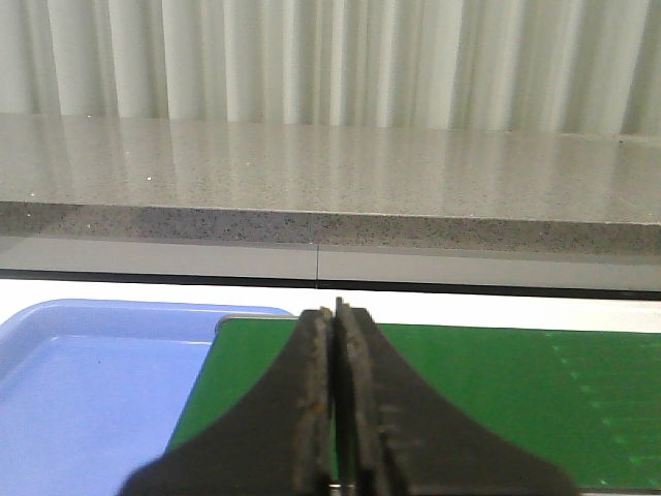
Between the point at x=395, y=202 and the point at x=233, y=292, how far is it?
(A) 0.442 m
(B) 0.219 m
B
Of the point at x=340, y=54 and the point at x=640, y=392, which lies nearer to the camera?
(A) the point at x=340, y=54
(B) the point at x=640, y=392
B
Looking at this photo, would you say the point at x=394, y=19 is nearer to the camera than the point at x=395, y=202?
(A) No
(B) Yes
A
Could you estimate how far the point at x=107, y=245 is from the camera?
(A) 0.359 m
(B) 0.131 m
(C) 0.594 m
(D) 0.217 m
C
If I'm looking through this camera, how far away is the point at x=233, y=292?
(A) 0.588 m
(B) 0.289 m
A
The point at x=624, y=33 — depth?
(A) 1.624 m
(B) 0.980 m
B
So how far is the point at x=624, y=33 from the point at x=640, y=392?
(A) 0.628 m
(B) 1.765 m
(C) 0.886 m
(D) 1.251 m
C
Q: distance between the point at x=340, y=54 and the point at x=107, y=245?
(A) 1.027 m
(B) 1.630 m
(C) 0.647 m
C
